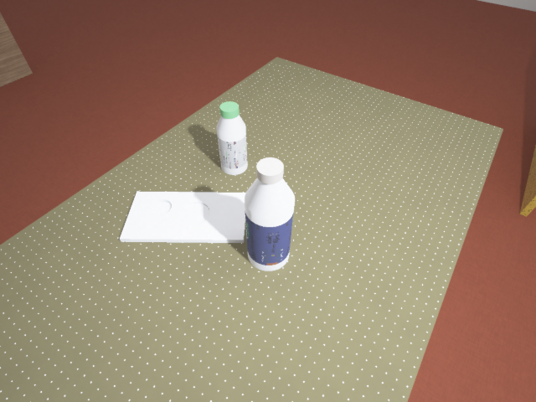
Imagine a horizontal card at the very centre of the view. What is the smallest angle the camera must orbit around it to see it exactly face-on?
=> 42 degrees.
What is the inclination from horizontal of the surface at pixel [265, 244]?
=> 90 degrees.
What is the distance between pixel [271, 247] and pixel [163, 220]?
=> 0.195 metres.
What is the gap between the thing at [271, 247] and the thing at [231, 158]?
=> 0.146 metres.
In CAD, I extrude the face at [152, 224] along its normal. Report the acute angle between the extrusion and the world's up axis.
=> 0 degrees.
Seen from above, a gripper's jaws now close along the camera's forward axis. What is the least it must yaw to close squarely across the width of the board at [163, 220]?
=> 0 degrees.
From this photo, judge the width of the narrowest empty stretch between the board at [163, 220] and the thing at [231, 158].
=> 0.052 metres.
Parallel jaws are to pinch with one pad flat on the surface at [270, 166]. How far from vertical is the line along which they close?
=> 0 degrees.
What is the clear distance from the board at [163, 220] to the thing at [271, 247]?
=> 0.010 metres.
